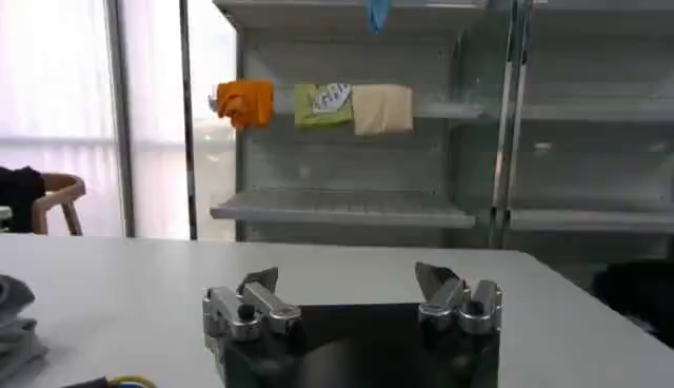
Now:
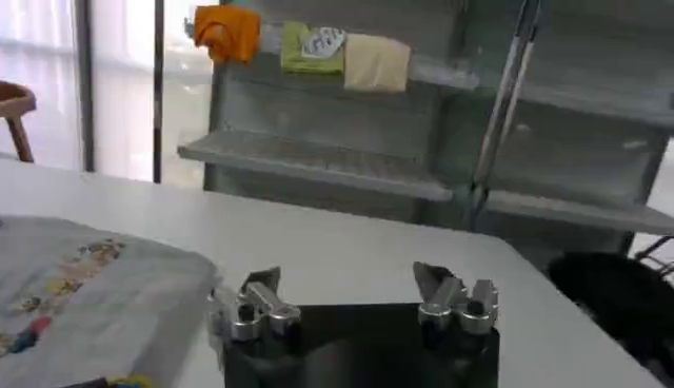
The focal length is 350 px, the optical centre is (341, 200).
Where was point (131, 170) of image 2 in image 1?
[168, 235]
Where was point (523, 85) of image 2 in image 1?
[525, 106]
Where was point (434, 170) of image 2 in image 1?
[454, 199]
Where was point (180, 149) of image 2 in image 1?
[212, 210]
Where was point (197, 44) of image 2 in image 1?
[221, 116]
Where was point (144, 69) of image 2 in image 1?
[176, 145]
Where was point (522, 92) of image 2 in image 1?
[525, 112]
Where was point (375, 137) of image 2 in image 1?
[392, 176]
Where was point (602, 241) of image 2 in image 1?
[646, 249]
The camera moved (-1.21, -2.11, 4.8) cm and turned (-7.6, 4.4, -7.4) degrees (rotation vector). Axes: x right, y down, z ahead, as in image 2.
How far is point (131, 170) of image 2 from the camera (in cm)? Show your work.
Same point in image 1: (168, 235)
Lens distortion: small
Corrected for the turn = (168, 235) rotated by (7.6, -4.4, 7.4) degrees = (133, 164)
Shift in y = 164 − 170 = -6 px, too small to triangulate
Depth ≈ 176.1 cm
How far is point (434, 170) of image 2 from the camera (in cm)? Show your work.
Same point in image 1: (454, 199)
Lens distortion: small
Corrected for the turn = (454, 199) rotated by (7.6, -4.4, 7.4) degrees = (428, 166)
Shift in x = 428 − 434 = -6 px, too small to triangulate
Depth ≈ 140.6 cm
